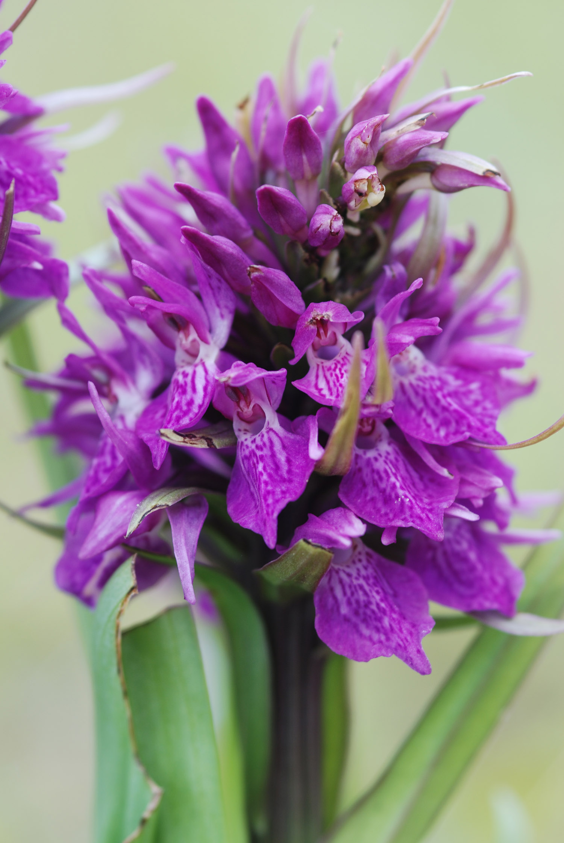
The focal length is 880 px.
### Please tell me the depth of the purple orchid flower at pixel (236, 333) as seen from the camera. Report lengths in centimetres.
9.9cm.

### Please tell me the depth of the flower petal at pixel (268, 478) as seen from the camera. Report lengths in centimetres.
8.7cm.

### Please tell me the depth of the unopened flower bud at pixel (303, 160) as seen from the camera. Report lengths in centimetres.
9.2cm.

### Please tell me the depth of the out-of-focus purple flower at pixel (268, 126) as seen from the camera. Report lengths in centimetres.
10.3cm.

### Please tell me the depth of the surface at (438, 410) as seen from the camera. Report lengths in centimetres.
9.3cm.

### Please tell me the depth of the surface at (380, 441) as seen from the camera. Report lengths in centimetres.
9.3cm.

